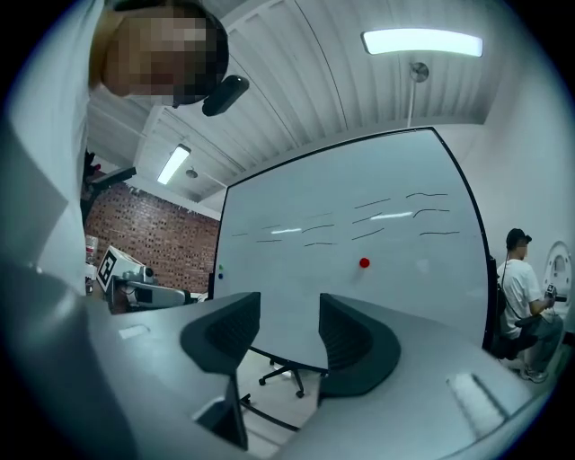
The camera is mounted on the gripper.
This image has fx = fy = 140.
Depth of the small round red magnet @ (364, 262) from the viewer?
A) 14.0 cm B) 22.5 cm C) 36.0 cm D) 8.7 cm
C)
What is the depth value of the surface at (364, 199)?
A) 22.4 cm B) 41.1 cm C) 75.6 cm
B)
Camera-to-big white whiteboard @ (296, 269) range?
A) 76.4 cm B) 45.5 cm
B)
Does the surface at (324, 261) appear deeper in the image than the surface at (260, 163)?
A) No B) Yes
A)
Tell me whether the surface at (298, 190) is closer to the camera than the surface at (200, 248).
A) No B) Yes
B)
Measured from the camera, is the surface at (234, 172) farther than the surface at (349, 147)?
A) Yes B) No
A)
